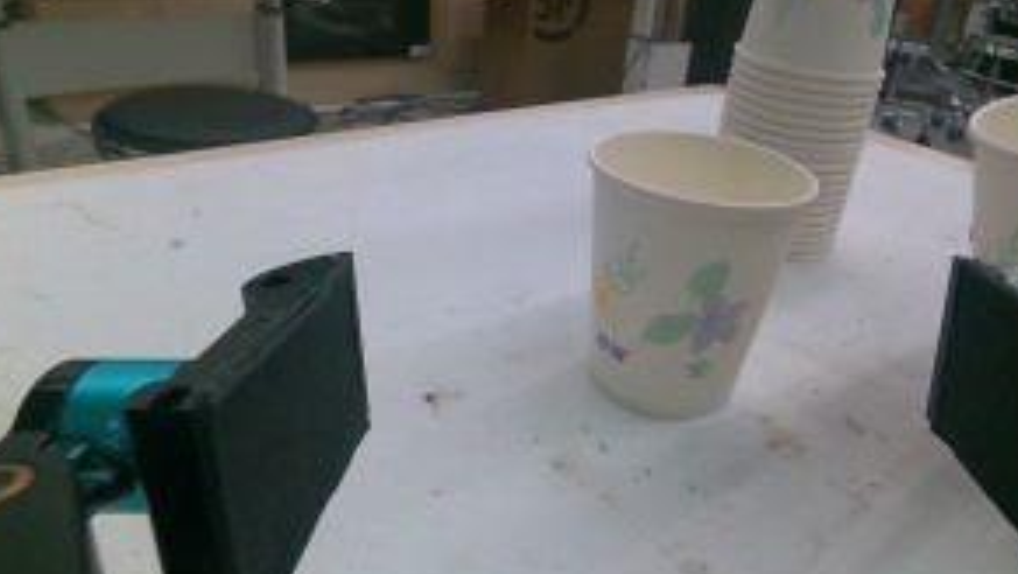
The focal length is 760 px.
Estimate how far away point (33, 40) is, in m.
1.531
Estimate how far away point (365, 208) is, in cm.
38.0
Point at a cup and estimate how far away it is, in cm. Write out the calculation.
Pixel: (676, 169)
Endpoints: (700, 415), (705, 138)
Apparent size = sqrt((705 - 700)^2 + (415 - 138)^2) = 277 px
True size ≈ 9.8 cm
Depth = focal length * true size / apparent size = 760 * 9.8 / 277 = 26.9 cm
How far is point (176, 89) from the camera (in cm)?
121.6
